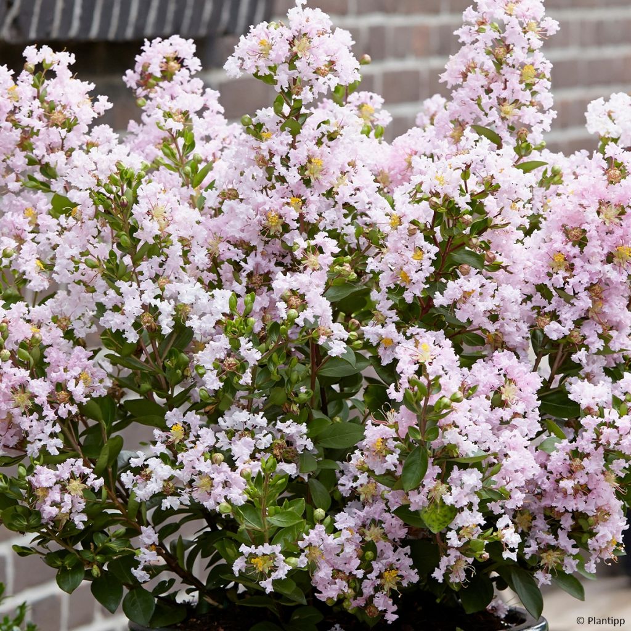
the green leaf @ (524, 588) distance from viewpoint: 4.1 ft
